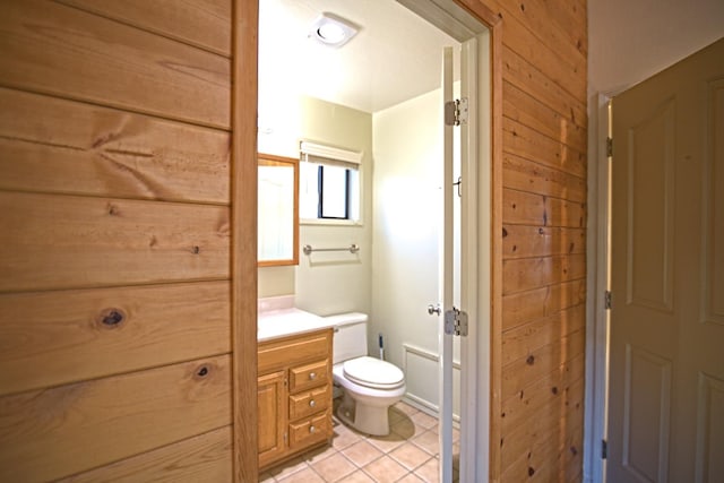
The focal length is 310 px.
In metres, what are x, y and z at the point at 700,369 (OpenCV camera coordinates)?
(1.35, 0.51, 1.24)

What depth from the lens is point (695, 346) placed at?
1.26m

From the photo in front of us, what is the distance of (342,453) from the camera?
208 centimetres

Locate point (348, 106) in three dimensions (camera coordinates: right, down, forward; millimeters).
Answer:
(-117, -1214, 2811)

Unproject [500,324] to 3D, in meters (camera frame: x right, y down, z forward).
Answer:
(0.50, 0.30, 1.12)

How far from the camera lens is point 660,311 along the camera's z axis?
141 centimetres

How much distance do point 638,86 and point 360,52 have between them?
149cm

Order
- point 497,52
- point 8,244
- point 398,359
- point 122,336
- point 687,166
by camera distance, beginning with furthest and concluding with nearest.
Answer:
point 398,359 → point 687,166 → point 497,52 → point 122,336 → point 8,244

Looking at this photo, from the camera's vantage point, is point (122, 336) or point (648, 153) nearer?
point (122, 336)

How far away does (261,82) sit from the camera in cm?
225

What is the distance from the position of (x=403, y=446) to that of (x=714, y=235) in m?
2.03

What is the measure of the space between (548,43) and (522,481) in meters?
1.89

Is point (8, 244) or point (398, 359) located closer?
point (8, 244)

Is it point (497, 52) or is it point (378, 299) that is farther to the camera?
point (378, 299)

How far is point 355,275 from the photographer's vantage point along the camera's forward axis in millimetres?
2889

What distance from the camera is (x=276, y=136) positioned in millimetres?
2367

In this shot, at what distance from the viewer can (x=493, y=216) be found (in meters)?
1.09

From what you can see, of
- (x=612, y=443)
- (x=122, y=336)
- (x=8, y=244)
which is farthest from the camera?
(x=612, y=443)

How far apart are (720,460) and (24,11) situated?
2.27 m

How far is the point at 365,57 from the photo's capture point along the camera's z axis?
6.61ft

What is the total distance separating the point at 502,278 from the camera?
1.15 metres

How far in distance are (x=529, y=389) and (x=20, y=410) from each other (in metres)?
1.51

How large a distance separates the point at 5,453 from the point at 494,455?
126cm
